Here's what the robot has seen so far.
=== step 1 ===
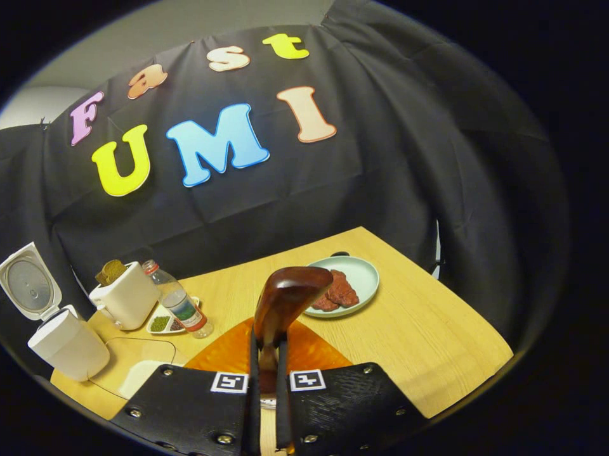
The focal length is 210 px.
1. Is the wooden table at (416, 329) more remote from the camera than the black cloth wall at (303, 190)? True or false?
False
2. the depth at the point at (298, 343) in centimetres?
Approximately 9.9 cm
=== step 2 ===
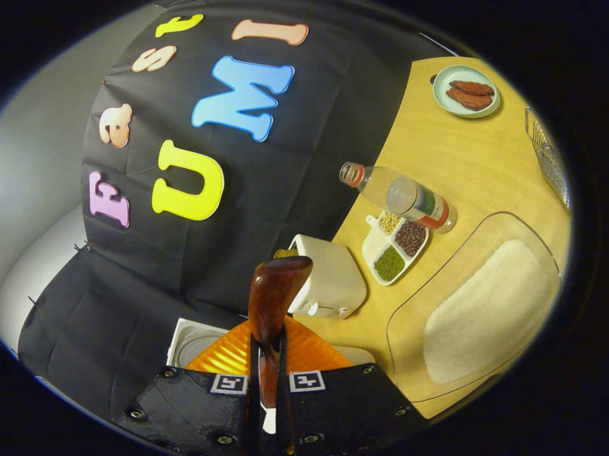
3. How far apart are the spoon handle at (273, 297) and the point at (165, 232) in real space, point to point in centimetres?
Approximately 91.4 cm
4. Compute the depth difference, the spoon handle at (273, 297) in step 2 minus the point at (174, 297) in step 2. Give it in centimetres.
Approximately -86.3 cm
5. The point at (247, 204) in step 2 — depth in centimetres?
Approximately 76.6 cm
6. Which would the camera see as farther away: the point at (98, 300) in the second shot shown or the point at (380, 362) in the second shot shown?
The point at (98, 300) in the second shot shown
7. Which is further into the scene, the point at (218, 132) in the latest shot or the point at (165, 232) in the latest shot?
The point at (165, 232) in the latest shot
